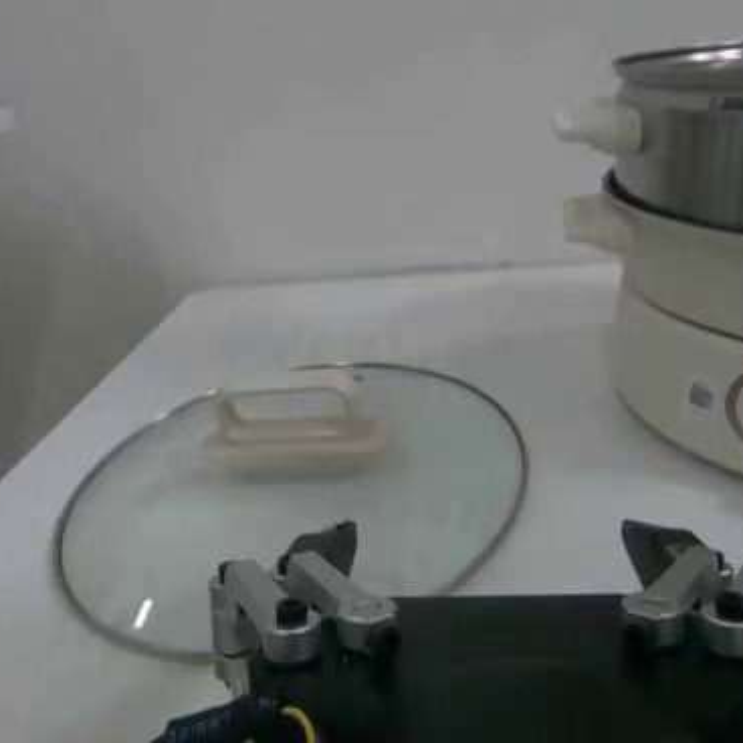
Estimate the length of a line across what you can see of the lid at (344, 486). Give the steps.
Real size ≈ 27.9 cm
Opposite edges: (57, 566), (520, 438)
Apparent size = sqrt((520 - 57)^2 + (566 - 438)^2) = 480 px
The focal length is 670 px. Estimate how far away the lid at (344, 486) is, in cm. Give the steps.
Distance from the camera = focal length * real size / apparent size = 670 * 27.9 / 480 = 38.9 cm
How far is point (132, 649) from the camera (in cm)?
30.7
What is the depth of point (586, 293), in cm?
65.8
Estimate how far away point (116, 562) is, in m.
0.360
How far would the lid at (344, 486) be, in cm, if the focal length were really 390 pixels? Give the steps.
Distance from the camera = focal length * real size / apparent size = 390 * 27.9 / 480 = 22.7 cm
